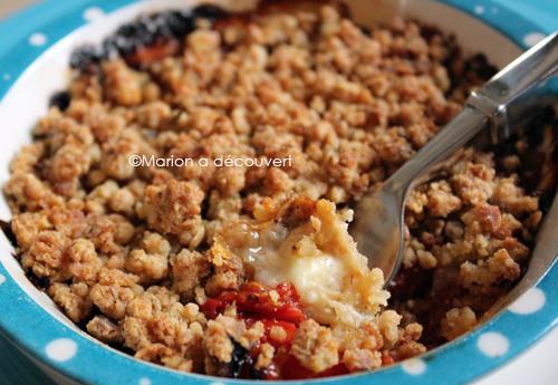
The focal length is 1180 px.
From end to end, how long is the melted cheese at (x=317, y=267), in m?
0.039 meters
